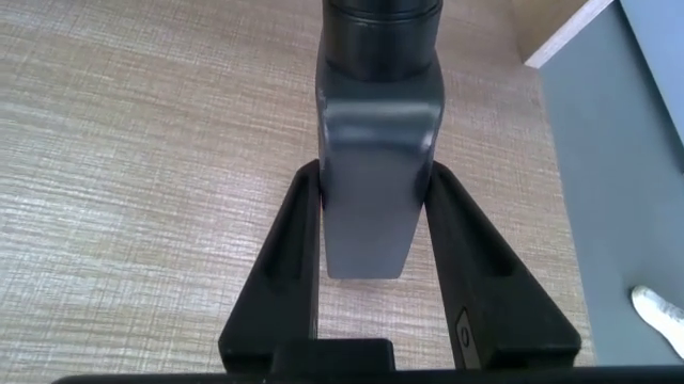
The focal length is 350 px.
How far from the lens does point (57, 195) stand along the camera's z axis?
0.559 feet

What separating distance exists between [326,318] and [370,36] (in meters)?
0.145

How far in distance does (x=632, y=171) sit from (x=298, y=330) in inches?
73.01

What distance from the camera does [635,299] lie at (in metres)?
1.166

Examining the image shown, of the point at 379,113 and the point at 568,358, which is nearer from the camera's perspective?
the point at 568,358

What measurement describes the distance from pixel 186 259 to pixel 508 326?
0.505 ft

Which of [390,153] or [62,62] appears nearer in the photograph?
[390,153]

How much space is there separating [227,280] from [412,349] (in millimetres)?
105

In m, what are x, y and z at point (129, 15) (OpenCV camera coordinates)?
(-0.134, -0.113, 0.222)

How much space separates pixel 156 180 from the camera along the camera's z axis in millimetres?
187

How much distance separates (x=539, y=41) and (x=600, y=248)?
1.245 metres

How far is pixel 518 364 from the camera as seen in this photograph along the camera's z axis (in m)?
0.066

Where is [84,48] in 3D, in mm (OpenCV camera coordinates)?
(-152, -85, 206)

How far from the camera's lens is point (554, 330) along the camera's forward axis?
0.220ft

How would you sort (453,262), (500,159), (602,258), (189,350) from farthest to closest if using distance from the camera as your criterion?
(602,258)
(500,159)
(189,350)
(453,262)

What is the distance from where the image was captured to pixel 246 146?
0.210 meters

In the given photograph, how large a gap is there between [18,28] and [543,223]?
0.349 metres

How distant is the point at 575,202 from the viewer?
1.254 metres

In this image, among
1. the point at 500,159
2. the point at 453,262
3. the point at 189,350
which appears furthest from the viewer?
the point at 500,159

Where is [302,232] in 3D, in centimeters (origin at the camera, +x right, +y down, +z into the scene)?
(-1.0, 1.1, 9.2)

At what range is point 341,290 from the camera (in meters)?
0.190

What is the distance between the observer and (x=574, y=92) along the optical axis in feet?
5.043

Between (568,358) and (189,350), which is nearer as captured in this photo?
(568,358)
